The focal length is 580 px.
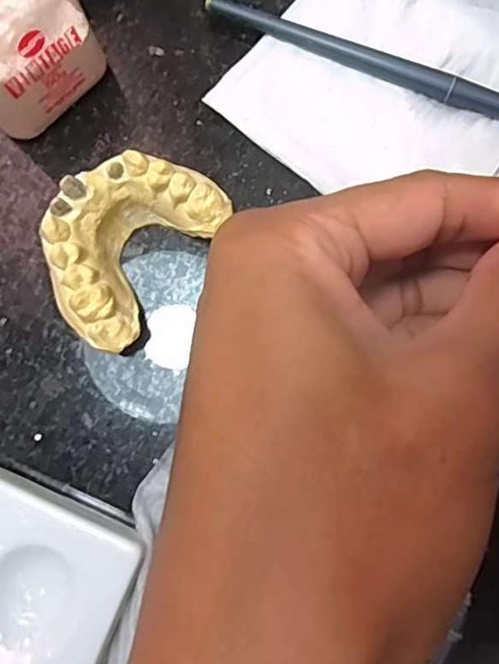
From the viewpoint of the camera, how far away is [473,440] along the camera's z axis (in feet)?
0.328

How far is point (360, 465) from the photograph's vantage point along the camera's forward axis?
0.096 meters

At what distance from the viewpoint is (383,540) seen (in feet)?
0.304

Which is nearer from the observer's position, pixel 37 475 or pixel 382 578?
pixel 382 578

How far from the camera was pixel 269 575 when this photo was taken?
0.091 m

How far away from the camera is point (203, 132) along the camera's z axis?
0.180m

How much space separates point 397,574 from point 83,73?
0.158m

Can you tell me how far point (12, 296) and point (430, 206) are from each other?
124 mm

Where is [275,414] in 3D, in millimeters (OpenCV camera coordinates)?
(5, 13, 100)

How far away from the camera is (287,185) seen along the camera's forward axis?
17.7cm

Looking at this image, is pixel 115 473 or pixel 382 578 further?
pixel 115 473

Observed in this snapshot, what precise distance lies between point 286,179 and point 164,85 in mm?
52

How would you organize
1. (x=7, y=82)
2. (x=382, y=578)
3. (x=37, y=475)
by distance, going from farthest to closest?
(x=37, y=475) → (x=7, y=82) → (x=382, y=578)

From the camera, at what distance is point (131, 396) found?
0.172 meters

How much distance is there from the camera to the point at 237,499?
96mm

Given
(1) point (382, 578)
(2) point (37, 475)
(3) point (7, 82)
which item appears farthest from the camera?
(2) point (37, 475)

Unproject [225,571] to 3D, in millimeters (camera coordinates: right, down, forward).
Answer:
(-3, 34, 93)

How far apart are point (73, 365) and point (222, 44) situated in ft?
0.374

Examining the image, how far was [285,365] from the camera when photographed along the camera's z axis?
10.3cm

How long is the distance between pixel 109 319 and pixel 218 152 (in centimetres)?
6.3

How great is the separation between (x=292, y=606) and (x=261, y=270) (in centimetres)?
5.6

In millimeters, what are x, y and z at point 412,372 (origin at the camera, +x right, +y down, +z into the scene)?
(30, 7, 106)
